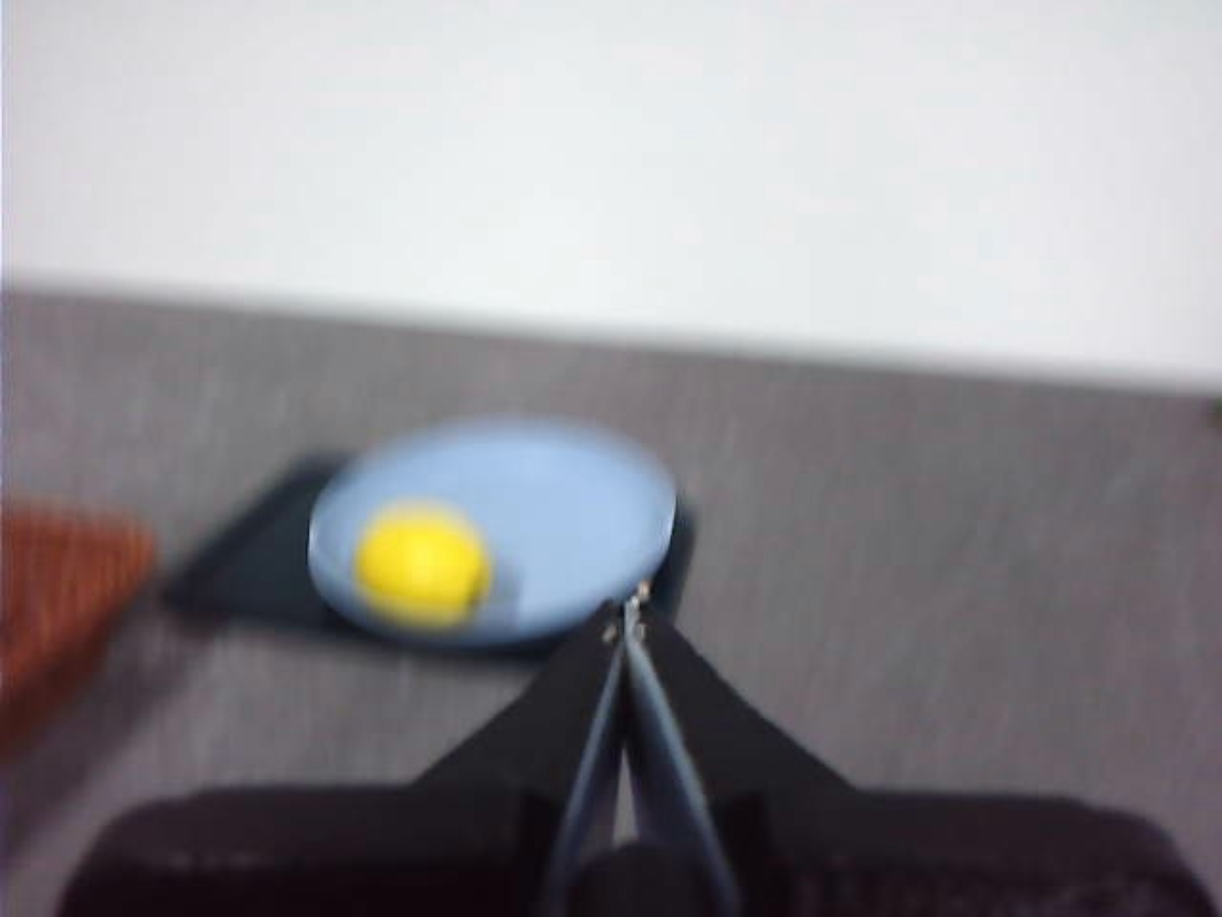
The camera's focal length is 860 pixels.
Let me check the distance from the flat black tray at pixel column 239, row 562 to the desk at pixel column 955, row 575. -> ~40.1 centimetres
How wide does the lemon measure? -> ~6.5 centimetres
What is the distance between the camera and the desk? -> ~48.9 centimetres
